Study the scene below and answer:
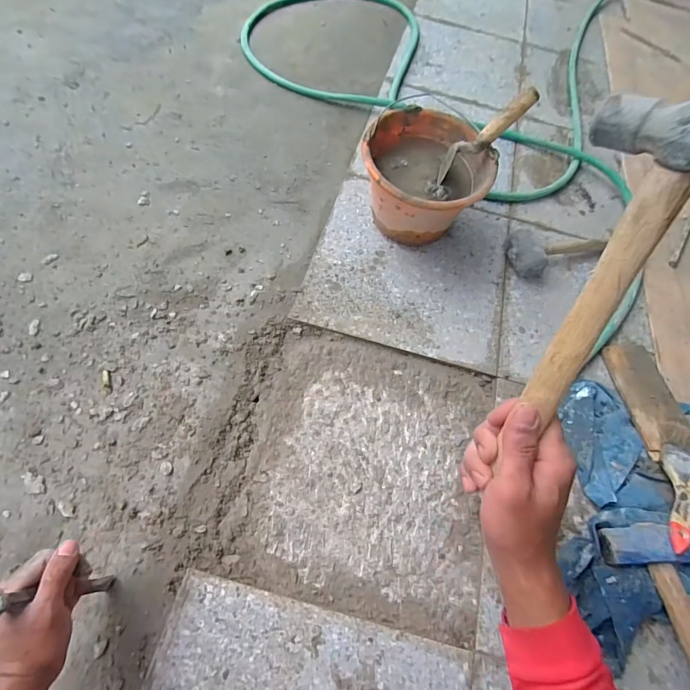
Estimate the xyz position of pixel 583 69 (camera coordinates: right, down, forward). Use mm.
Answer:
(722, -831, 1228)

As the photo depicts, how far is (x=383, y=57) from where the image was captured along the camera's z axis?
1.114 meters

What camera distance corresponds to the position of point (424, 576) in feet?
1.846

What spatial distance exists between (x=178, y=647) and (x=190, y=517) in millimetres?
146

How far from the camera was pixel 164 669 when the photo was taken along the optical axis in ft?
1.570

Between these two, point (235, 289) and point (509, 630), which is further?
point (235, 289)

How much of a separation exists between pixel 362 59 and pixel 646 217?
43.69 inches

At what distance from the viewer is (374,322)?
73.3 centimetres

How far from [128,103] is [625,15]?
1.616 m

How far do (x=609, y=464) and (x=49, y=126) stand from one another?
4.310 ft

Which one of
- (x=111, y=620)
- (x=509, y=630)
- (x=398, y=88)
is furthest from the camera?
(x=398, y=88)

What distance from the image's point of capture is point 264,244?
790 millimetres

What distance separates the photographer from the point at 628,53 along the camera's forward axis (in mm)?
1266

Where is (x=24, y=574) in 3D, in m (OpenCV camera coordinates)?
(-0.315, 0.225, 0.398)

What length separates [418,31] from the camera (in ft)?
3.981

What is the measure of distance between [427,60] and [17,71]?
1.063 metres

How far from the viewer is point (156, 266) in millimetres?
754

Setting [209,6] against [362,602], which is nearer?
[362,602]

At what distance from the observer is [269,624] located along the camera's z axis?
0.511 metres

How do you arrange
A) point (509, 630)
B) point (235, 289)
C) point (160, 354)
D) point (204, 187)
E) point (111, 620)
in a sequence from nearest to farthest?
1. point (509, 630)
2. point (111, 620)
3. point (160, 354)
4. point (235, 289)
5. point (204, 187)

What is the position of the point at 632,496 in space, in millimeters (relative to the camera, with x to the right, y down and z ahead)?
(427, 226, 605)

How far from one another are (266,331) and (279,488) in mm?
263

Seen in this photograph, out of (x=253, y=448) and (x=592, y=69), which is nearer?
(x=253, y=448)
